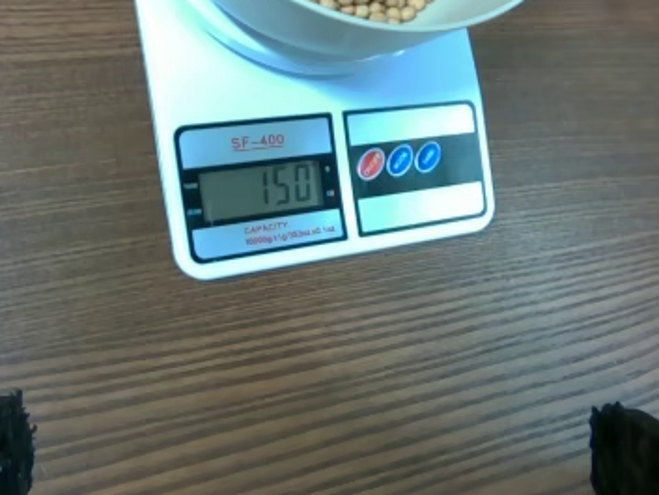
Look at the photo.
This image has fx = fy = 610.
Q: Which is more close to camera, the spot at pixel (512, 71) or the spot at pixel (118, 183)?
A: The spot at pixel (118, 183).
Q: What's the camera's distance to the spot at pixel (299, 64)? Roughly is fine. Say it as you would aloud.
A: Twenty-five centimetres.
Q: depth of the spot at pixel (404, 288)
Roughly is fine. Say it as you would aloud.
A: Twenty-nine centimetres.
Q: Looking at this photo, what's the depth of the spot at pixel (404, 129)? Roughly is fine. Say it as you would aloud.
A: Twenty-seven centimetres.
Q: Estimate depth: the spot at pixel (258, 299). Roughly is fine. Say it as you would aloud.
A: Twenty-seven centimetres.
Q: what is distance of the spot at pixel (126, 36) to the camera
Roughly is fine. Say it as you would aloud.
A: Twenty-six centimetres.
